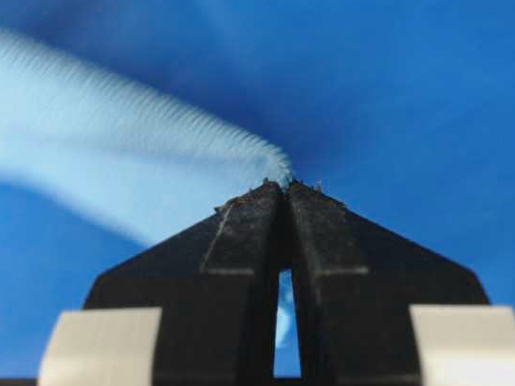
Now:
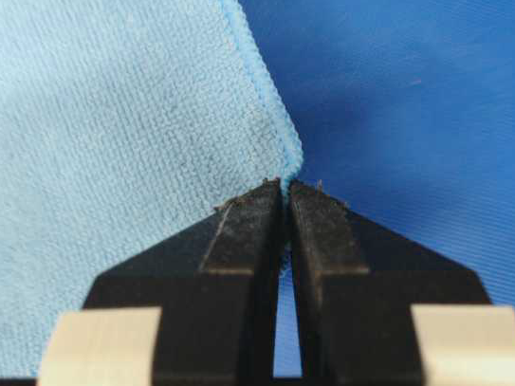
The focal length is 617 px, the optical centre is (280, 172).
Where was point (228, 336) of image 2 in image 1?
on the gripper
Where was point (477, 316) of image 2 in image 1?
on the gripper
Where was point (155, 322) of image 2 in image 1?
on the gripper
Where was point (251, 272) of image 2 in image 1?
on the gripper
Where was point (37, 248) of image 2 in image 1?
hidden
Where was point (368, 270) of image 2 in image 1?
on the gripper
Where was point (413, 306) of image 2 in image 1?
on the gripper
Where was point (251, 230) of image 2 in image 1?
on the gripper
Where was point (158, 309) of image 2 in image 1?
on the gripper
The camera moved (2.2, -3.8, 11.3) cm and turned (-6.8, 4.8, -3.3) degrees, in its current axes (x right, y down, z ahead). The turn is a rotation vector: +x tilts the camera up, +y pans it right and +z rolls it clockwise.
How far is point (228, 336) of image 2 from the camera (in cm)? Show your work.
Same point in image 1: it moves with the camera, so can't triangulate
Depth ≈ 7.7 cm
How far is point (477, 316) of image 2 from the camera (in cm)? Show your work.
Same point in image 1: it moves with the camera, so can't triangulate
Depth ≈ 7.8 cm
